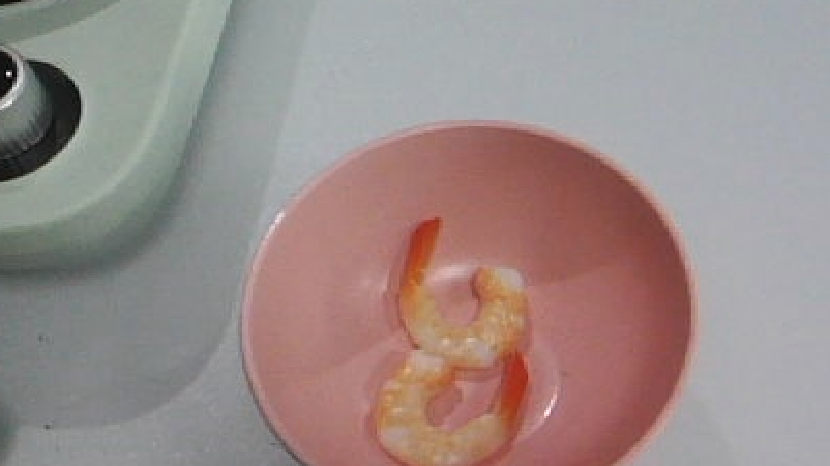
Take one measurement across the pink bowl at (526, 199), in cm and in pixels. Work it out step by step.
True size ≈ 13.3 cm
Opposite edges: (243, 323), (694, 323)
Size in pixels = 694 − 243 = 451 px
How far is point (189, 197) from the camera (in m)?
0.40
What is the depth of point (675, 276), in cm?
31.2
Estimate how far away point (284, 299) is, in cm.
31.9
